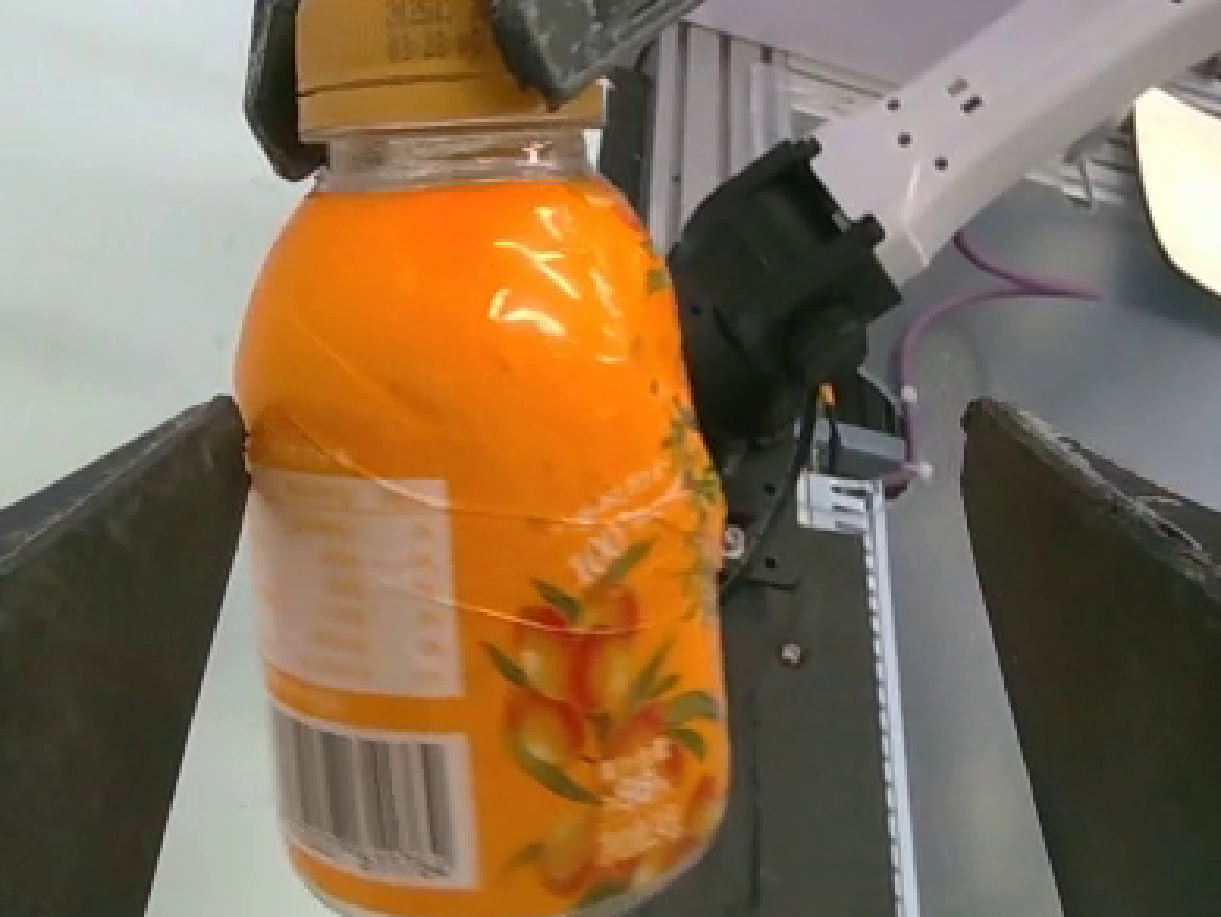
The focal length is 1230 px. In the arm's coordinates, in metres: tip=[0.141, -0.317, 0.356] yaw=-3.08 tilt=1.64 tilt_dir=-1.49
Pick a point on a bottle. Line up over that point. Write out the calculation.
Bottle: pixel (488, 516)
Spot straight below the gripper: (598, 434)
Offset right in the picture ~ -0.013 m
Offset up in the picture ~ -0.014 m
Picture right, in the arm's axes = (cos(yaw), sin(yaw)) = (cos(-3.08), sin(-3.08)) = (-0.998, -0.062)
Picture up, in the arm's axes = (-sin(yaw), cos(yaw)) = (0.062, -0.998)
Move = offset right * picture right + offset up * picture up = -0.013 * (-0.998, -0.062) + (-0.014) * (0.062, -0.998) = (0.012, 0.015) m
New position = tip + move = (0.141, -0.317) + (0.012, 0.015) = (0.153, -0.302) m
Distance to move = sqrt(0.012**2 + 0.015**2) = 0.019 m
Lined up before the move (within 0.02 m)? 0.019 < 0.02, so yes
